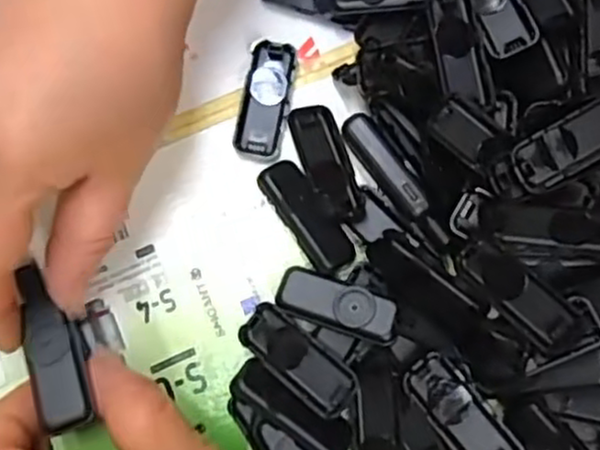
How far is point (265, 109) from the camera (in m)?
0.280
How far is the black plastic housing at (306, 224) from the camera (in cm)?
27.0
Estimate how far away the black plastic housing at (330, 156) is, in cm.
27.5
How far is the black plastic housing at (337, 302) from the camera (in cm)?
25.9
